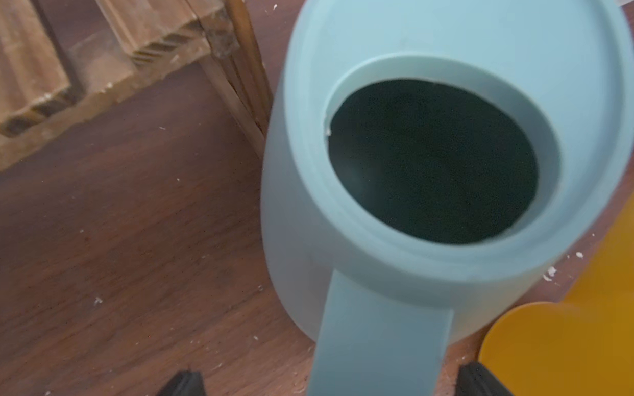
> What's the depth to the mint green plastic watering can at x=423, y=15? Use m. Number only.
0.085
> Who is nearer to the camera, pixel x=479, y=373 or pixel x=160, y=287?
pixel x=479, y=373
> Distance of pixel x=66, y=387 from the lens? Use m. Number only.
0.216
